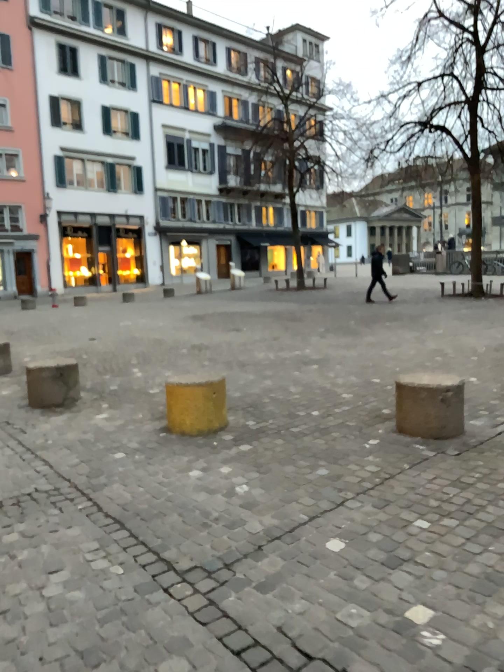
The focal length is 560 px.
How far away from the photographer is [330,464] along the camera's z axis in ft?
12.0

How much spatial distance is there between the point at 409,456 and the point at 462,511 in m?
0.83

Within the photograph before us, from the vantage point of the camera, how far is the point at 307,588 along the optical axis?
7.65ft

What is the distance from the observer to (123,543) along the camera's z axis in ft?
9.10

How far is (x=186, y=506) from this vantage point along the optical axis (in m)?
3.16

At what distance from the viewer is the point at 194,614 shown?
2199 mm

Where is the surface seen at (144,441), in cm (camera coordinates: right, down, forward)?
(-82, 87, 432)

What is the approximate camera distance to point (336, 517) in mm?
2932

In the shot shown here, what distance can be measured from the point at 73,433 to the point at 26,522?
1.65 metres

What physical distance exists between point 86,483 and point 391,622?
218cm

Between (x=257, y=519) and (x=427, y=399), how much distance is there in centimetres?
172

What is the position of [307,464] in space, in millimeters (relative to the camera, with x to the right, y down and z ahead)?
(369, 892, 3682)

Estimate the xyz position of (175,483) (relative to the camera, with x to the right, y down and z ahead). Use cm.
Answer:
(-47, 96, 350)

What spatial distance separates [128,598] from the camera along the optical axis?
2.31 metres

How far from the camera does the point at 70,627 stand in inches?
83.5

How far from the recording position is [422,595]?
2229 millimetres
